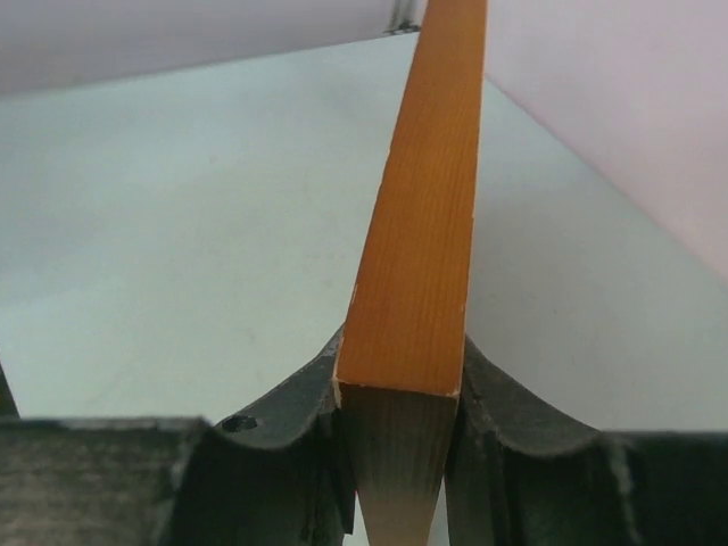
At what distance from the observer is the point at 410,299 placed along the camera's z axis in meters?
0.089

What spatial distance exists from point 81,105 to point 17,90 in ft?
0.374

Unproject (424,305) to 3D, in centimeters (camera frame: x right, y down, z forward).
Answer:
(1.1, 0.6, 8.8)

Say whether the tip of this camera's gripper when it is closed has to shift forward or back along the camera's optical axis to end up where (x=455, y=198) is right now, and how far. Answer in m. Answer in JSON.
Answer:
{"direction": "back", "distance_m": 0.045}

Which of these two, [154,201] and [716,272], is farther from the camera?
[716,272]

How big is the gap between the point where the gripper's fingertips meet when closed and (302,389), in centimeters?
6.1

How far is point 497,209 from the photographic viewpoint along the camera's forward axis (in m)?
0.593

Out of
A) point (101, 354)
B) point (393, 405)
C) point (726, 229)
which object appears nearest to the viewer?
point (393, 405)

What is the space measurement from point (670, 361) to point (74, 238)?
0.607 meters

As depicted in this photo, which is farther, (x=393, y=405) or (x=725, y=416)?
(x=725, y=416)

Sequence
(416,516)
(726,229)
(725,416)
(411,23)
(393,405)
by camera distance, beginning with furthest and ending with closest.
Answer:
(411,23) → (726,229) → (725,416) → (416,516) → (393,405)

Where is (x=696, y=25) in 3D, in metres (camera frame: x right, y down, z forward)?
(0.375, -0.279, 0.516)

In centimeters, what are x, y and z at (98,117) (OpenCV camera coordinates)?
(-30.0, -17.7, 58.1)

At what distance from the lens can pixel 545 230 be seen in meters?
0.584

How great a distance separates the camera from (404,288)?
0.299ft

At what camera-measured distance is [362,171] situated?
1.959 ft

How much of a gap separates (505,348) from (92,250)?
0.399 m

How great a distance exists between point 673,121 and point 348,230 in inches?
16.74

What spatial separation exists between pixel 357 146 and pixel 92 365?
1.249 feet

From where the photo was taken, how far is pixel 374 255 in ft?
0.316

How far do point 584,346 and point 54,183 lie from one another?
56.0 centimetres

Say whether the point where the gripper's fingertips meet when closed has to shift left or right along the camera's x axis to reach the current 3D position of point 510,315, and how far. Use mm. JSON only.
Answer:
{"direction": "right", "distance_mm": 140}

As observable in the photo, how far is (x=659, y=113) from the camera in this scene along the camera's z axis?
58.2cm

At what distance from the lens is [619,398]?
45.5 centimetres

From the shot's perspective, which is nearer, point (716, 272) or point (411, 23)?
point (716, 272)

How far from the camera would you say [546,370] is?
0.463 m

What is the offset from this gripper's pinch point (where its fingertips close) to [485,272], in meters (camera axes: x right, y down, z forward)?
(0.121, -0.018, 0.378)
